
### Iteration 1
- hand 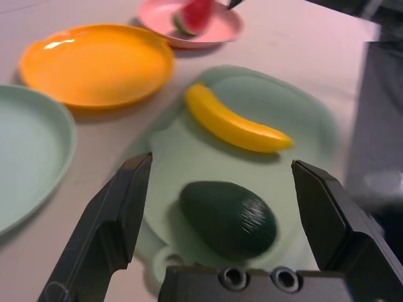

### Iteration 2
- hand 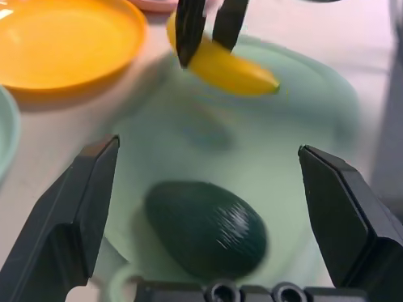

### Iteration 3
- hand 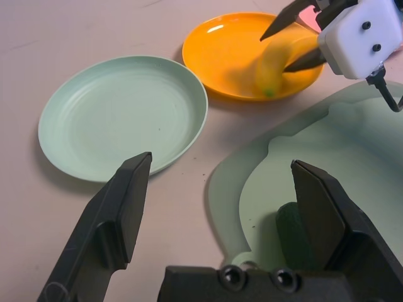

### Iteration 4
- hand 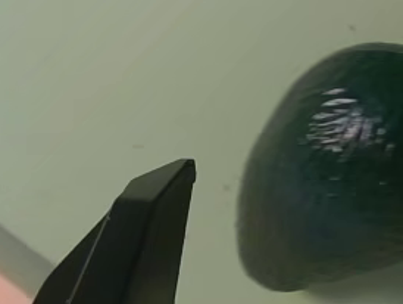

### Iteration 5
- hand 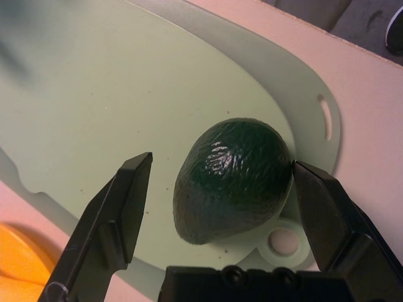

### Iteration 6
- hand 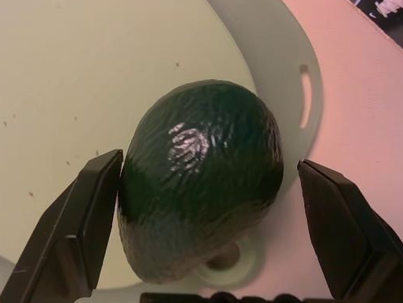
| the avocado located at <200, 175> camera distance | 9.8 centimetres |
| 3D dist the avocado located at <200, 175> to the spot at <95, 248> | 3.8 centimetres |
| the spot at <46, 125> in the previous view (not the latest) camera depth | 23.1 centimetres |
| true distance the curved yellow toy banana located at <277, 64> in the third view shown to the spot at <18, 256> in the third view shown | 35.9 centimetres |
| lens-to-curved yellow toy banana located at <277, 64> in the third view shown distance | 31.5 centimetres |
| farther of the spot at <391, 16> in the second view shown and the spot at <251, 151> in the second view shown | The spot at <391, 16> in the second view shown |
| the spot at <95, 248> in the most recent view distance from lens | 8.7 centimetres |
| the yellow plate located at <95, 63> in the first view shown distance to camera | 36.8 centimetres |
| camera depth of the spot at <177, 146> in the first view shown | 29.8 centimetres |
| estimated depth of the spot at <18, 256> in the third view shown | 24.3 centimetres |
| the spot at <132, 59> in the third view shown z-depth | 35.5 centimetres |
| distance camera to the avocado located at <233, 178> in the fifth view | 10.3 centimetres |
